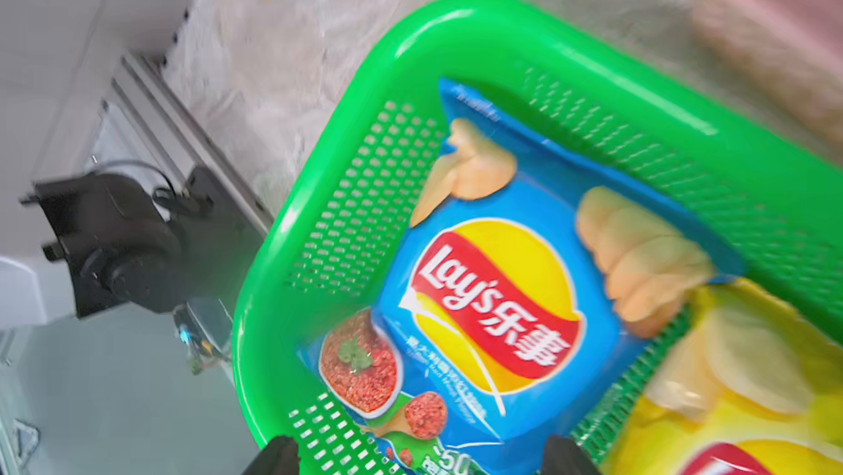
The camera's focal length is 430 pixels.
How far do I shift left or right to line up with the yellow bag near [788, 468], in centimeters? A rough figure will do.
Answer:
From here, 13 cm to the right.
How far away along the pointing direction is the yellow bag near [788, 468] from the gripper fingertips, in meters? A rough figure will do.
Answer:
The yellow bag near [788, 468]: 0.04 m.
